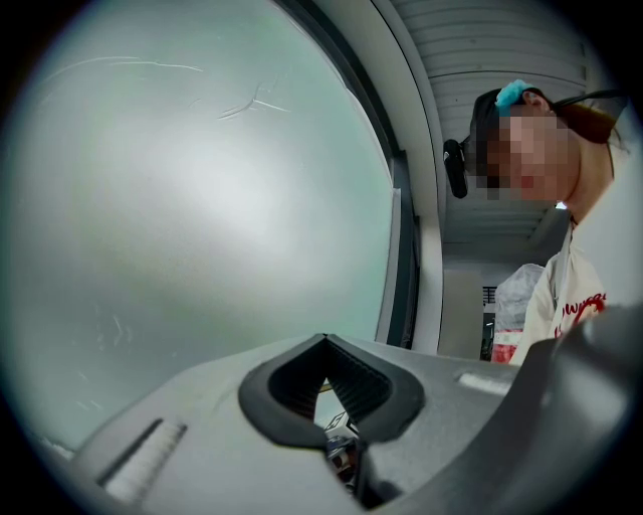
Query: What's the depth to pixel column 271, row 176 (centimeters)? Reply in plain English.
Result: Pixel column 271, row 176 lies at roughly 22.3cm from the camera.
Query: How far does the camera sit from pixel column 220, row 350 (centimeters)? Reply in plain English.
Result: The distance from the camera to pixel column 220, row 350 is 15.7cm.
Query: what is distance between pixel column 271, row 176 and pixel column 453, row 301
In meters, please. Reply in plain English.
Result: Straight-line distance, pixel column 271, row 176 to pixel column 453, row 301: 1.773m.
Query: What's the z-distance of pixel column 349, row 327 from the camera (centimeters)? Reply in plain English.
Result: Pixel column 349, row 327 appears at a camera distance of 43.0cm.
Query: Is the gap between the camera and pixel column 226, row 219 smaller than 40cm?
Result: Yep
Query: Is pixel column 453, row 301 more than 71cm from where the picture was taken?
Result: Yep
